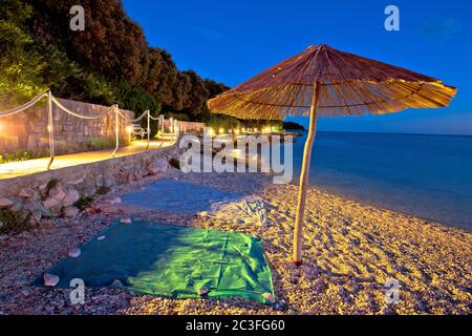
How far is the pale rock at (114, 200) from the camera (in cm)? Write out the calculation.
Edges: (106, 201), (121, 199)
Real size ≈ 28.5 cm
Size in pixels = √((121 − 106)² + (201 − 199)²) = 15 px
Focal length ≈ 270 px
Distance = focal length × real size ÷ size in pixels = 270 × 28.5 ÷ 15 = 513.0 cm
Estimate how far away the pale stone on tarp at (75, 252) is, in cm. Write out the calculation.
Edges: (67, 254), (81, 251)
Real size ≈ 16.0 cm
Size in pixels = √((81 − 67)² + (254 − 251)²) = 14 px
Distance = focal length × real size ÷ size in pixels = 270 × 16.0 ÷ 14 = 308.6 cm
